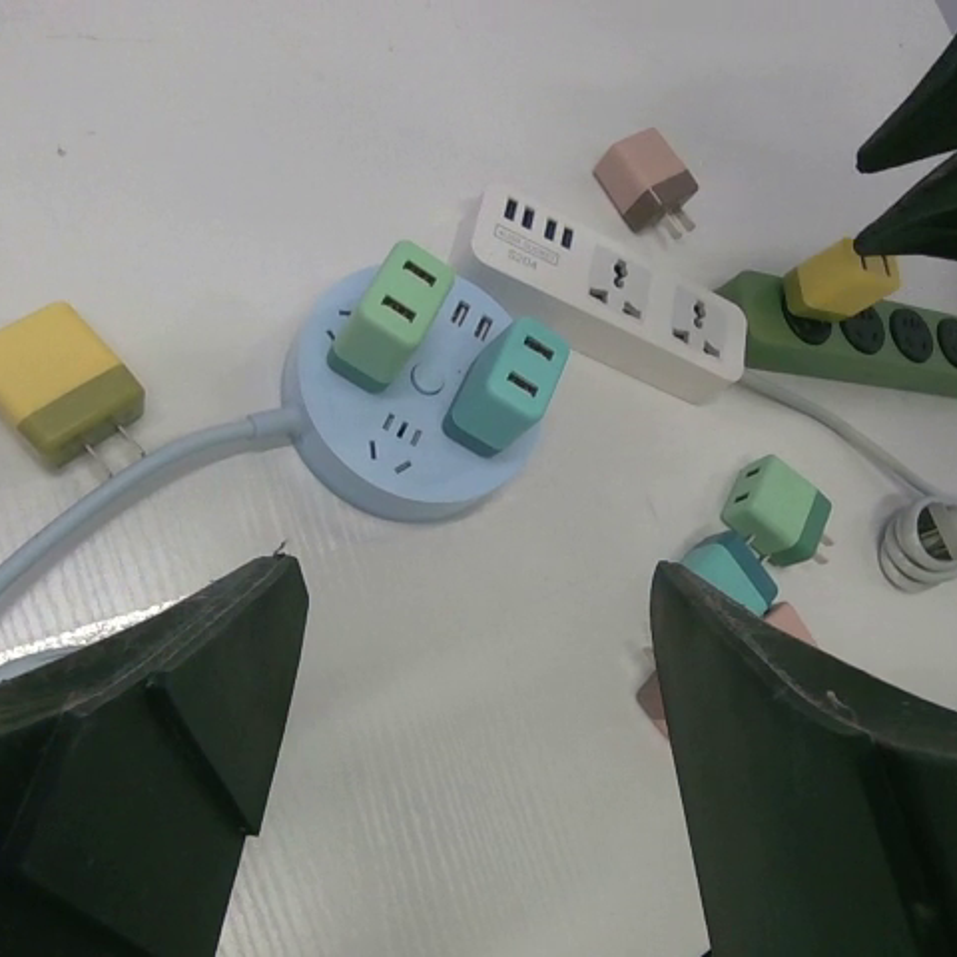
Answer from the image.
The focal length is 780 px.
Question: left/right distance from the fingertips to the white power strip at 662,329
Answer in centimeters.
Answer: 8.1 right

Question: What is the lateral distance, with direction, from the gripper tips to the yellow plug at 840,280? Answer in centimeters.
Answer: 17.6 right

